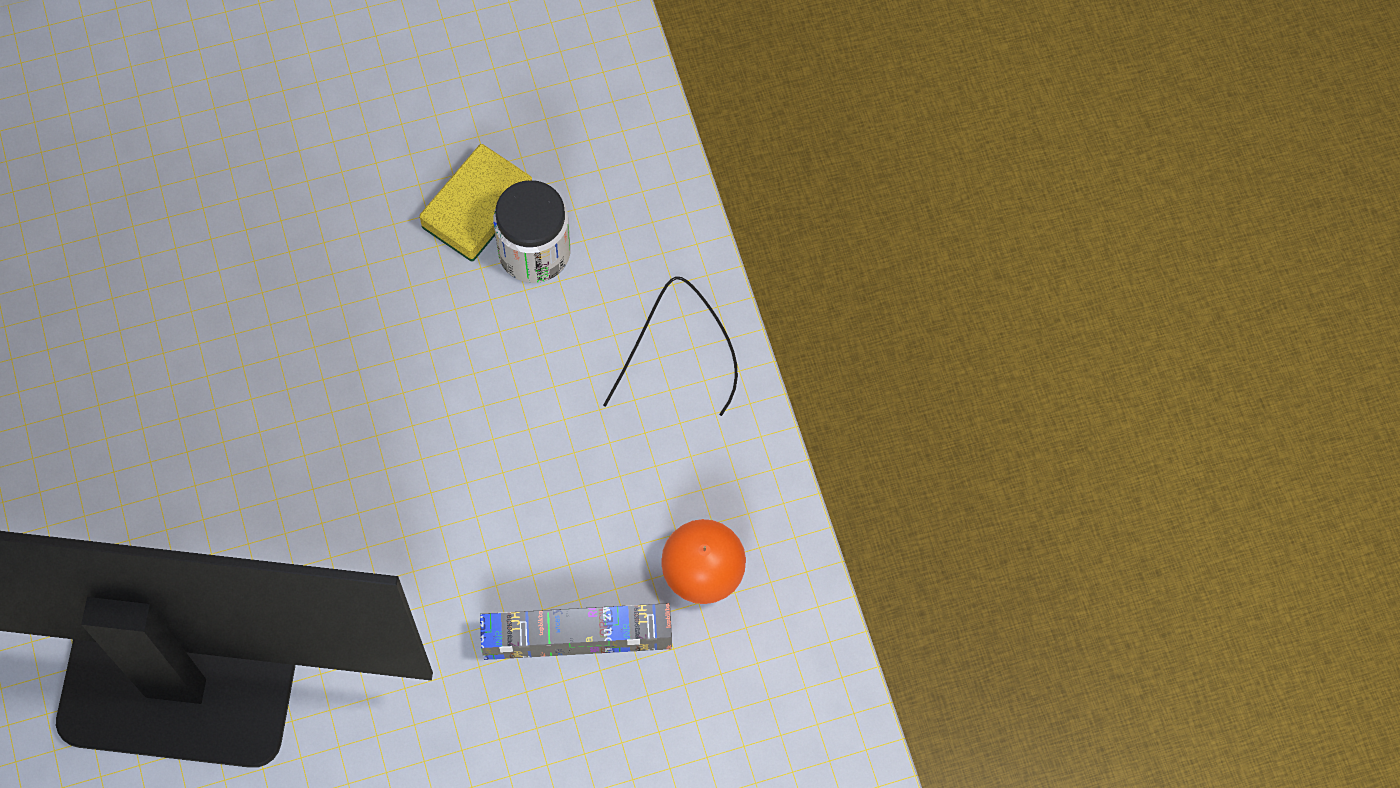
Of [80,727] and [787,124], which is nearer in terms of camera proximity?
[80,727]

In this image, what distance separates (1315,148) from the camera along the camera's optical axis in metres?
3.308

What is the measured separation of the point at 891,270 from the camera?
322.3 cm

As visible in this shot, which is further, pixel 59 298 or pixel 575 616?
pixel 59 298

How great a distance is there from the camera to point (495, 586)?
2.267 meters

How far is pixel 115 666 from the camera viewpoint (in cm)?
222.0

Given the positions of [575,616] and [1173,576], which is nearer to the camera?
[575,616]

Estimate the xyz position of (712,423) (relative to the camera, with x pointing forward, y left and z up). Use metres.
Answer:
(2.335, -0.013, -0.030)

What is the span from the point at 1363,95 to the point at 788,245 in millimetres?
888

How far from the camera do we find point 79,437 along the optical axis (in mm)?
2314

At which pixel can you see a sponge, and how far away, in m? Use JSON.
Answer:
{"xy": [471, 202], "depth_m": 2.386}

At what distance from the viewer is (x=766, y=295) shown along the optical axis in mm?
3205

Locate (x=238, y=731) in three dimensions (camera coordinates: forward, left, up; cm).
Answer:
(219.9, 44.7, -32.7)

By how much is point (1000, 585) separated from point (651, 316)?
892mm

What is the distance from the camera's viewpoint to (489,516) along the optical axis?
90.29 inches

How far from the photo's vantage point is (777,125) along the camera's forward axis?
10.833 feet

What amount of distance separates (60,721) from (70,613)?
0.211m

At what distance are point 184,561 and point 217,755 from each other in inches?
16.66
